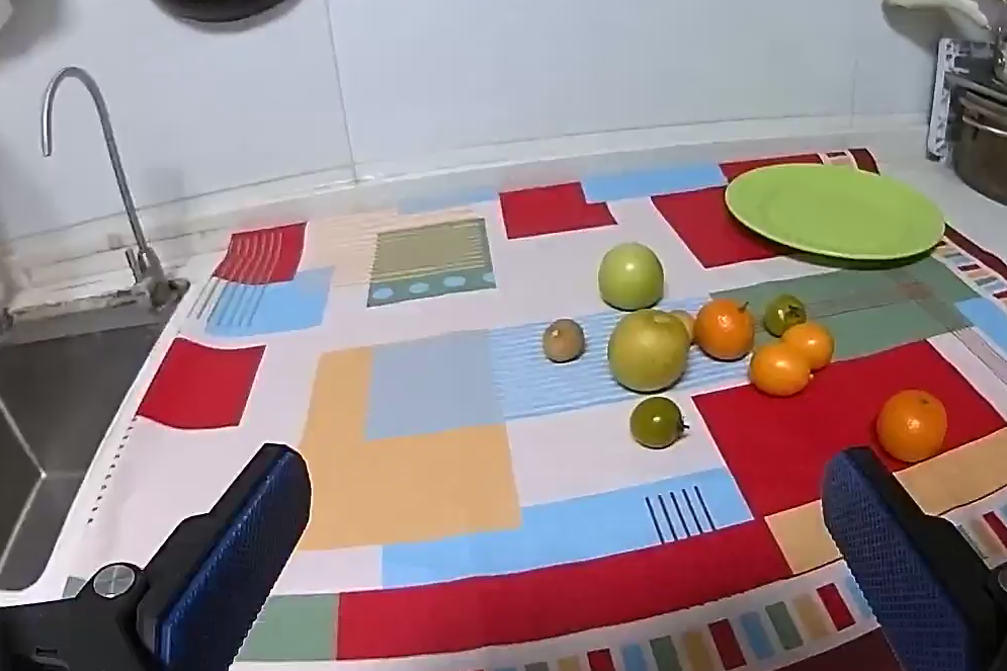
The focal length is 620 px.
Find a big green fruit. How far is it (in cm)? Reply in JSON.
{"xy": [632, 272], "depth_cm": 44.1}
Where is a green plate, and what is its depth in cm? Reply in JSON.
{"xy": [845, 213], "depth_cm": 57.4}
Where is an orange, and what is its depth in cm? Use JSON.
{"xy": [913, 423], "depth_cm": 29.0}
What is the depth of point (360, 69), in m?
0.572
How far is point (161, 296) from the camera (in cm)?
53.0
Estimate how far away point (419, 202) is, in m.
0.631
